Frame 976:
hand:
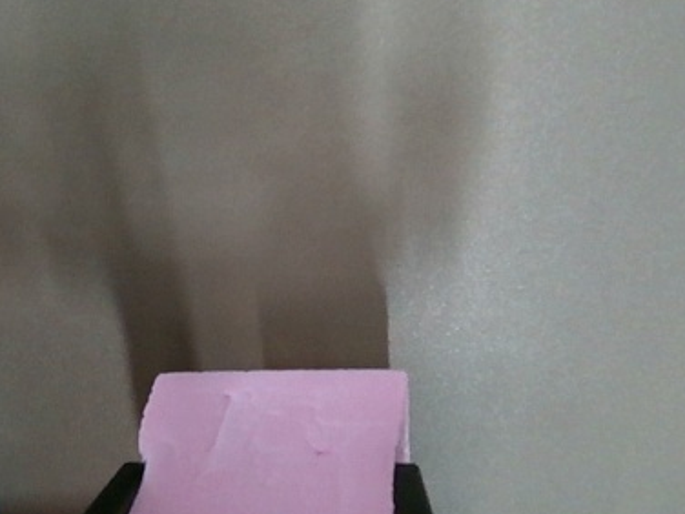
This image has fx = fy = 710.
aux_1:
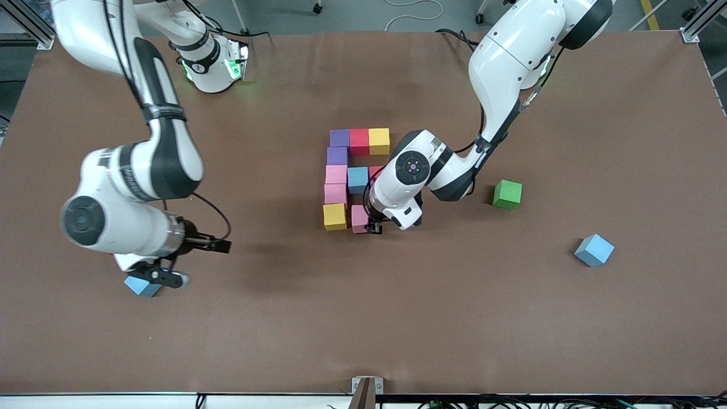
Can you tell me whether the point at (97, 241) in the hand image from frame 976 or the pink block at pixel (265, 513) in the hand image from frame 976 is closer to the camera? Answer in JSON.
{"answer": "pink block at pixel (265, 513) in the hand image from frame 976"}
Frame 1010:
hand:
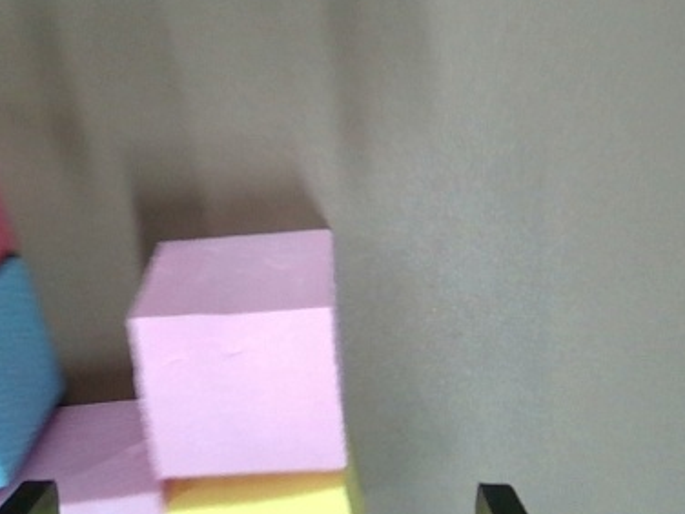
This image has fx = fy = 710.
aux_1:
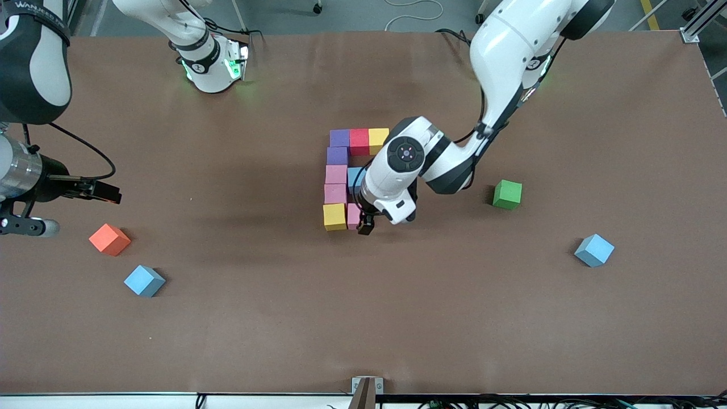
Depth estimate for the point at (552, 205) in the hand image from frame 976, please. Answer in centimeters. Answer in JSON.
{"answer_cm": 17.8}
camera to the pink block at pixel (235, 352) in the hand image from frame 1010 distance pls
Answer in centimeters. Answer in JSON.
{"answer_cm": 19.7}
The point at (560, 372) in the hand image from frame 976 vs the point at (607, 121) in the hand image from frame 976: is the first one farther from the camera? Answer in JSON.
{"answer": true}
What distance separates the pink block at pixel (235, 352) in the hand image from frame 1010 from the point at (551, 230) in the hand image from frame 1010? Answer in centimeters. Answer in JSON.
{"answer_cm": 12.6}
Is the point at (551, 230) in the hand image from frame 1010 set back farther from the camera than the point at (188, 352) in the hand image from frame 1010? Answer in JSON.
{"answer": true}
